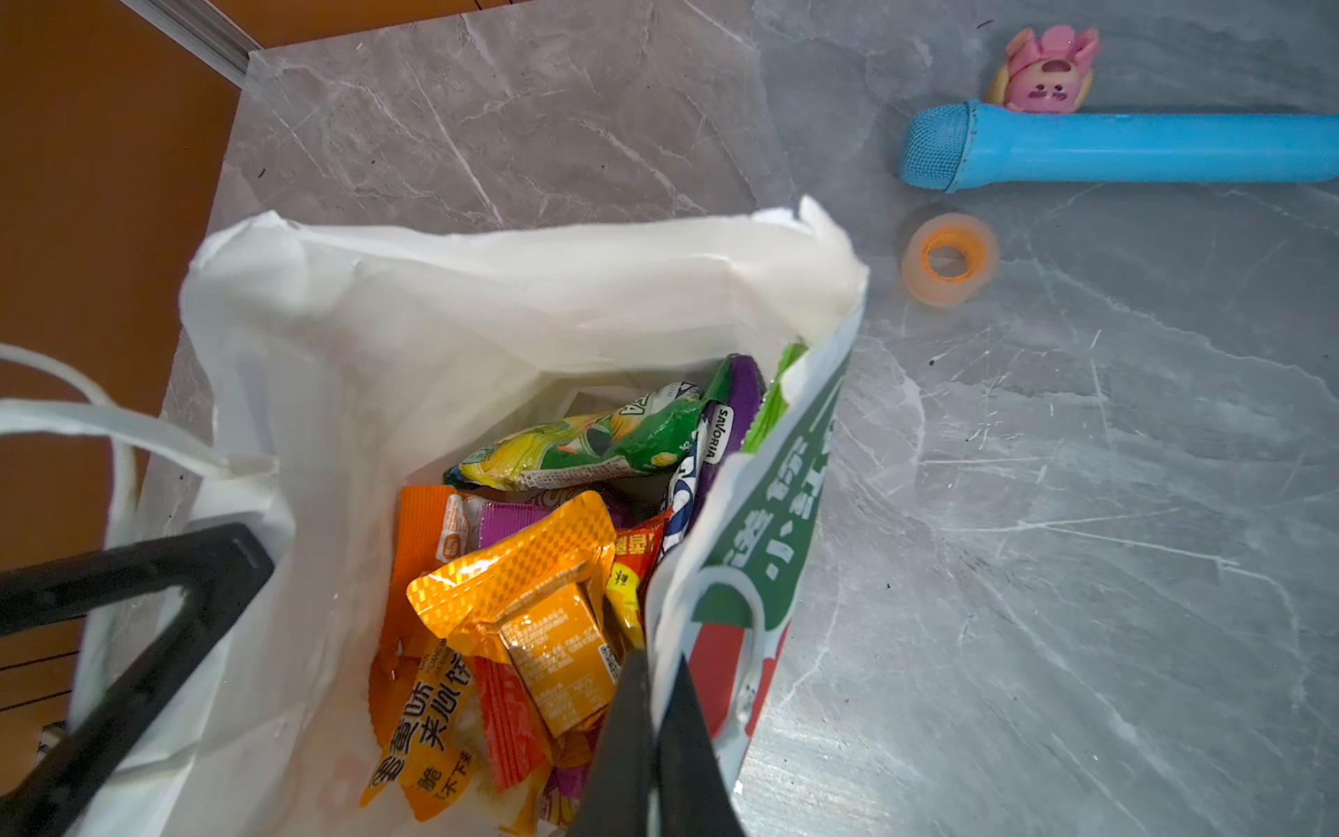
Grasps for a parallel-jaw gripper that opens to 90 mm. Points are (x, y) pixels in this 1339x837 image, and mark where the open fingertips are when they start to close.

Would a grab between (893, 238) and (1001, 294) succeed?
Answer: Yes

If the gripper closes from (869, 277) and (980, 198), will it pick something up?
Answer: No

